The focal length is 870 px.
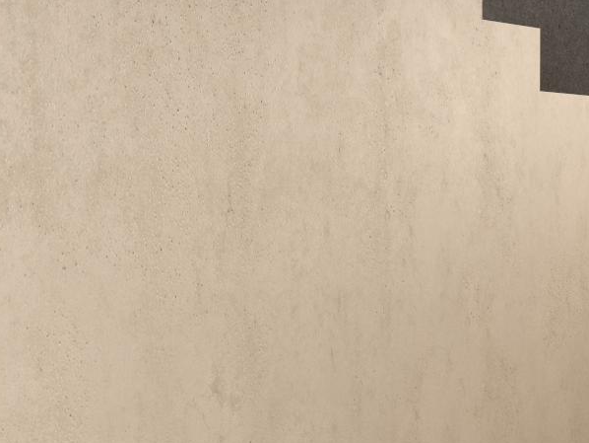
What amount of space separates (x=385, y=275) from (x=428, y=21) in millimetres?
681

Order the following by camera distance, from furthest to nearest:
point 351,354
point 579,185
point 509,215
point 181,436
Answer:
point 579,185, point 509,215, point 351,354, point 181,436

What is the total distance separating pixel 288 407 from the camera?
6.83ft

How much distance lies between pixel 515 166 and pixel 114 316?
1328 mm

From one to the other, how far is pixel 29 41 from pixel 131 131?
274 millimetres

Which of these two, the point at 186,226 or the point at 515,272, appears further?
the point at 515,272

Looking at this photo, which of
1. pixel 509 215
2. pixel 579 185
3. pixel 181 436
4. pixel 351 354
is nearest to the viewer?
pixel 181 436

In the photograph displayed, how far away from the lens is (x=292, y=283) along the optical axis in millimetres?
2091

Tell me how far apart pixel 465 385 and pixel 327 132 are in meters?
0.84

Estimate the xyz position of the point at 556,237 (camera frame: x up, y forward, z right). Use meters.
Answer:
(-0.05, 2.70, 0.79)

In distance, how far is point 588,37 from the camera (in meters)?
4.14

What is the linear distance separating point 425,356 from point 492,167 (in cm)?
58

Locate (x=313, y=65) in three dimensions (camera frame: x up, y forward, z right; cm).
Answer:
(37, 213, 4)

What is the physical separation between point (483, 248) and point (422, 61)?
1.81 feet

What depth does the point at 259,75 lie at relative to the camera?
6.68ft

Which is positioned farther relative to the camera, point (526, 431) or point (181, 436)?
point (526, 431)

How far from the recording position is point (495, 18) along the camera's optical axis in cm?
376

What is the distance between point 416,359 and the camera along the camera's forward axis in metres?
2.34

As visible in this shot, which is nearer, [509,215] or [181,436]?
[181,436]

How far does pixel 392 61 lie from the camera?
7.52 ft

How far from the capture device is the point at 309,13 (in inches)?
83.8

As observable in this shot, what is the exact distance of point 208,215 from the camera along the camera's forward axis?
1947 mm

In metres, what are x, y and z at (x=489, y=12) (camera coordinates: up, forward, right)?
(0.85, 3.73, 0.79)
